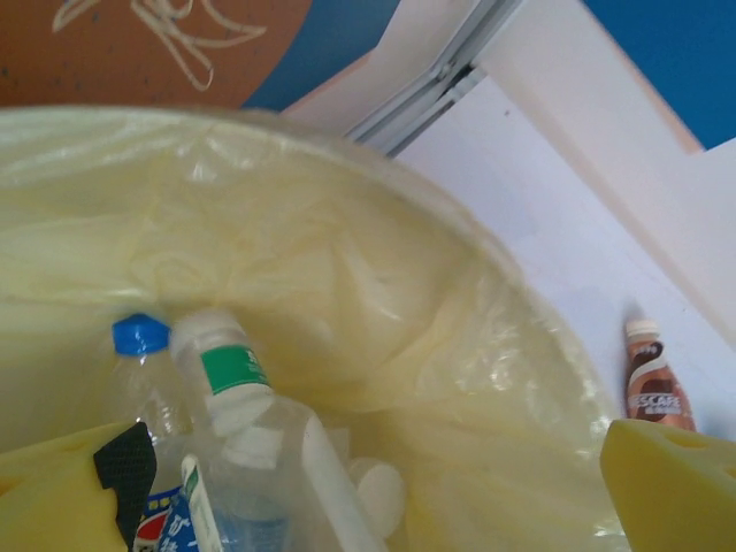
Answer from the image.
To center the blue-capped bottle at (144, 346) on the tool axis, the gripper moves 5 in left and 3 in down.
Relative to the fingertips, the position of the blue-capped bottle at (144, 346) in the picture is higher.
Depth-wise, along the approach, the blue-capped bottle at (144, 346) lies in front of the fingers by 5 in.
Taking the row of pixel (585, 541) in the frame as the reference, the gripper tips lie above it.
